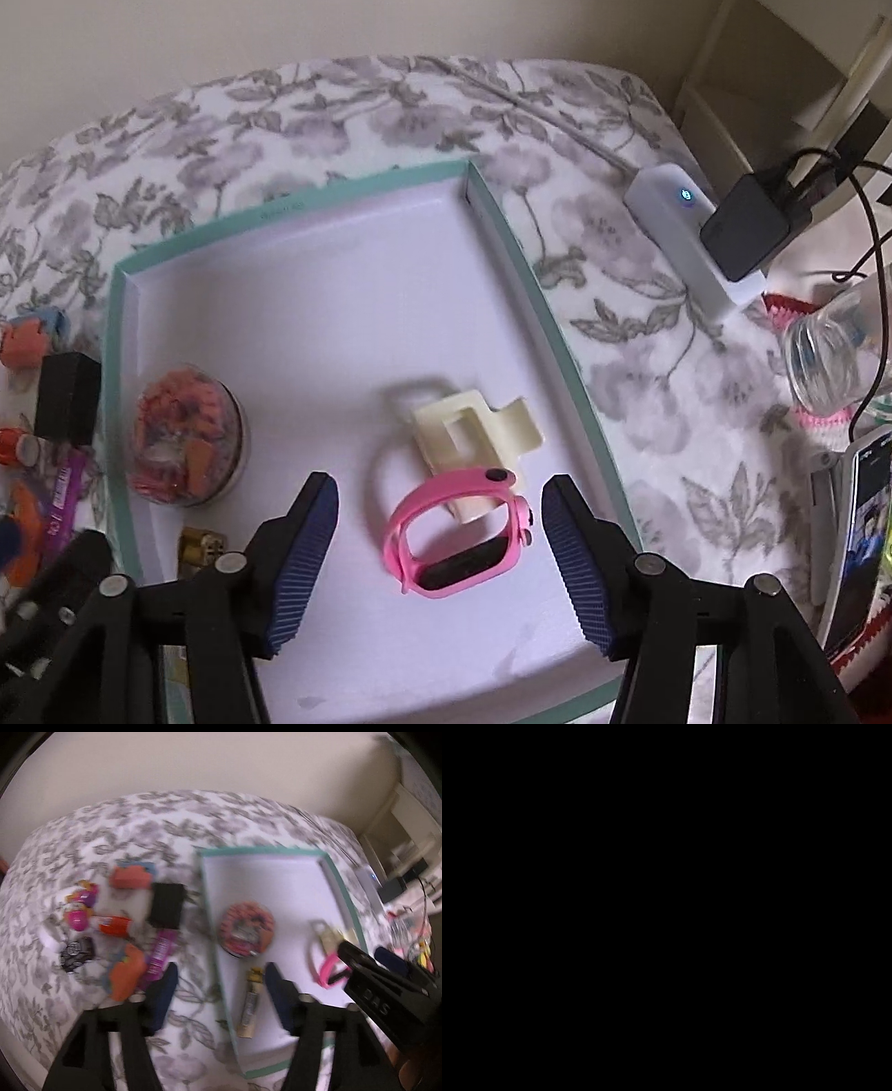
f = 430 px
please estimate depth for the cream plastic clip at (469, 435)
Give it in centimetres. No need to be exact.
18 cm

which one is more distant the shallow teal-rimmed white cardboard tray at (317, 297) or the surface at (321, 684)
The shallow teal-rimmed white cardboard tray at (317, 297)

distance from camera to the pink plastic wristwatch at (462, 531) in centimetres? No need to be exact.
19 cm

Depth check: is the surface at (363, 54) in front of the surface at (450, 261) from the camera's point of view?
No

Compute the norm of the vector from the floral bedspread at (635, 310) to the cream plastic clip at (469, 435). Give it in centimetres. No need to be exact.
14 cm

